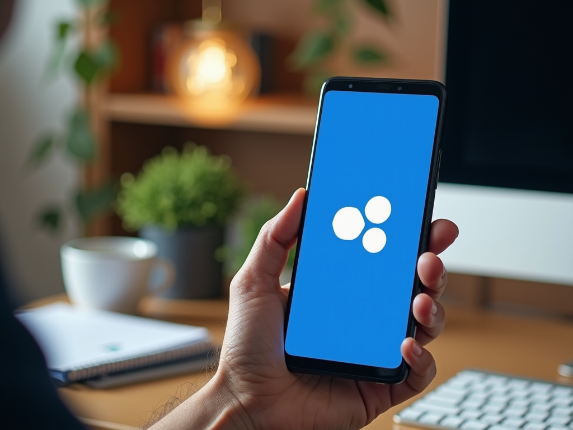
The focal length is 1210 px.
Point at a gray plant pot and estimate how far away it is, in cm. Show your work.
Position in the image: (191, 260)
Endpoints: (158, 227), (215, 297)
Size in the image = sqrt((215 - 158)**2 + (297 - 227)**2) = 90 px
Real size ~ 10.2 cm
Depth = focal length * real size / size in the image = 1210 * 10.2 / 90 = 137.1 cm
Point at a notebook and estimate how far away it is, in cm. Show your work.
Position in the image: (110, 341)
Endpoints: (15, 316), (210, 349)
Size in the image = sqrt((210 - 15)**2 + (349 - 316)**2) = 198 px
Real size ~ 18.8 cm
Depth = focal length * real size / size in the image = 1210 * 18.8 / 198 = 114.9 cm
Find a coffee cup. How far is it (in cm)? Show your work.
Position in the image: (112, 271)
Endpoints: (62, 270), (174, 274)
Size in the image = sqrt((174 - 62)**2 + (274 - 270)**2) = 112 px
Real size ~ 11.9 cm
Depth = focal length * real size / size in the image = 1210 * 11.9 / 112 = 128.6 cm
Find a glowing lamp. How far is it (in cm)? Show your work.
Position in the image: (212, 68)
Endpoints: (188, 22), (232, 108)
Size in the image = sqrt((232 - 188)**2 + (108 - 22)**2) = 97 px
Real size ~ 11.6 cm
Depth = focal length * real size / size in the image = 1210 * 11.6 / 97 = 144.7 cm
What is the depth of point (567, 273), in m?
1.120
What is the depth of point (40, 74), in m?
1.676
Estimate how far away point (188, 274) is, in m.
1.367
